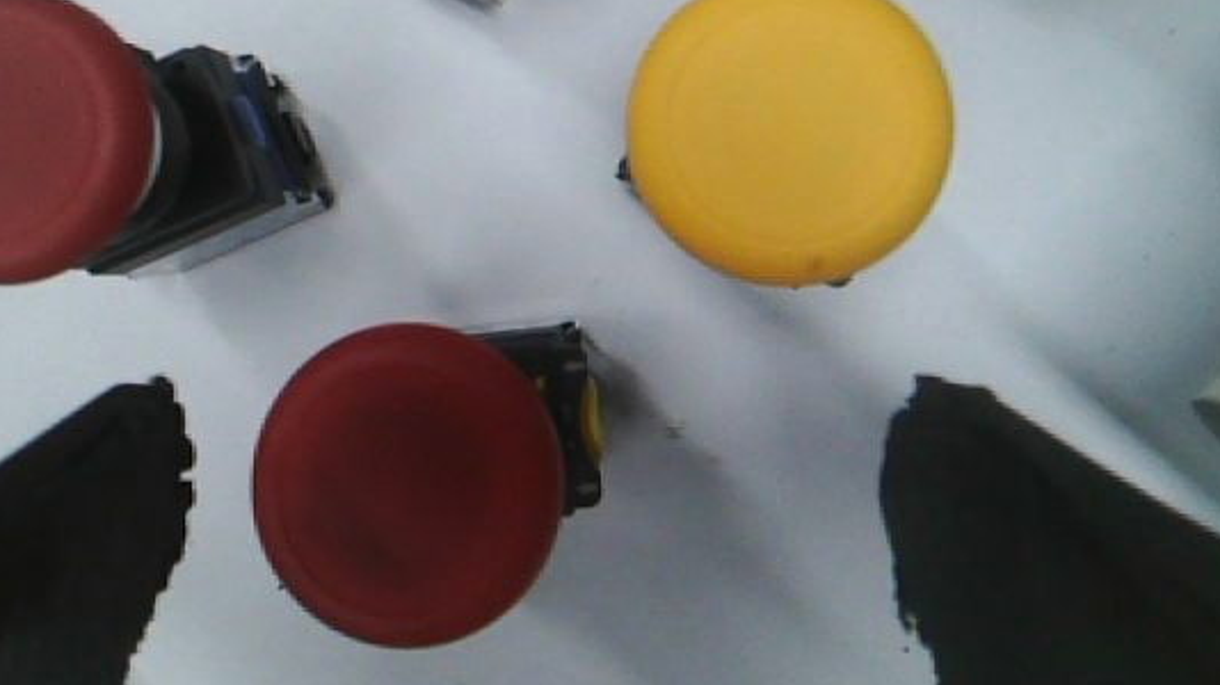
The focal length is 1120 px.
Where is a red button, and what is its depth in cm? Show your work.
Pixel: (410, 469)
Edges: (408, 325), (408, 645)
Size in the image = 645 - 325 = 320 px
Real size ≈ 3.7 cm
Distance from the camera = focal length · real size / size in the image = 1120 · 3.7 / 320 = 12.9 cm
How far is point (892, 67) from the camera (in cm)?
13.0
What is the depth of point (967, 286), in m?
0.200
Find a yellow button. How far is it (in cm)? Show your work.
Pixel: (791, 97)
Edges: (629, 127), (951, 127)
Size in the image = 951 - 629 = 322 px
Real size ≈ 3.7 cm
Distance from the camera = focal length · real size / size in the image = 1120 · 3.7 / 322 = 12.9 cm
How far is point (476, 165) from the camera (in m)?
0.211
